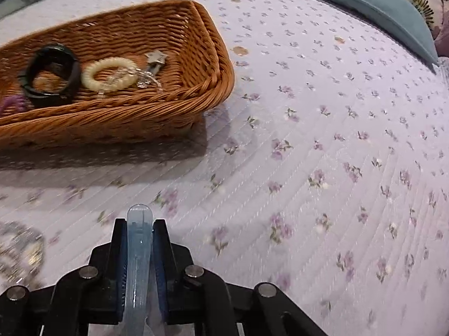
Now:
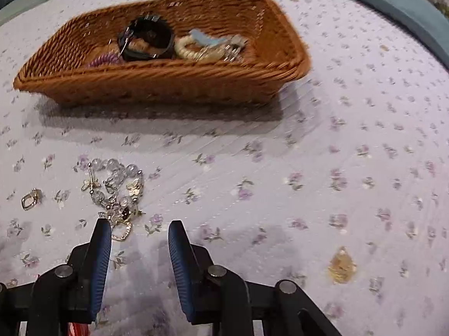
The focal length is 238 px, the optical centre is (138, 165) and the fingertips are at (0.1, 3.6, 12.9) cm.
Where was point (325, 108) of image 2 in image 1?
[264, 129]
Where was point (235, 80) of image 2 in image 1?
[129, 122]
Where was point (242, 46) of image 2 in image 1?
[162, 64]
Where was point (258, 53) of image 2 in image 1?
[182, 69]
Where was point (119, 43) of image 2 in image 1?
[22, 83]
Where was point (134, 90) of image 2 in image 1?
[35, 139]
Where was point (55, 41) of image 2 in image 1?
out of view
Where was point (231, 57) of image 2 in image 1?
[145, 81]
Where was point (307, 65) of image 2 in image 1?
[229, 84]
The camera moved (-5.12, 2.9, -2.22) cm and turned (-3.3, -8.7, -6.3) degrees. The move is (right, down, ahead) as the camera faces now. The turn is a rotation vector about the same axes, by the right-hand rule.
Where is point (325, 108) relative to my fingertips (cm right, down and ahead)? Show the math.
Match in image 1: (264, 129)
Lens distortion: too large to triangulate
Estimated depth ≈ 16.8 cm
Right of the camera ≈ 17.5 cm
Down from the camera ≈ -5.4 cm
Offset = (right, down, depth) − fingertips = (17.5, -5.4, 16.8) − (0.1, 3.6, 12.9) = (17.4, -9.0, 3.9) cm
Would the fingertips close on that exact spot? no
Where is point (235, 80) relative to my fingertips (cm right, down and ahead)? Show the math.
Match in image 1: (129, 122)
Lens distortion: too large to triangulate
Estimated depth ≈ 15.2 cm
Right of the camera ≈ 6.9 cm
Down from the camera ≈ -6.0 cm
Offset = (right, down, depth) − fingertips = (6.9, -6.0, 15.2) − (0.1, 3.6, 12.9) = (6.8, -9.6, 2.3) cm
Would the fingertips close on that exact spot? no
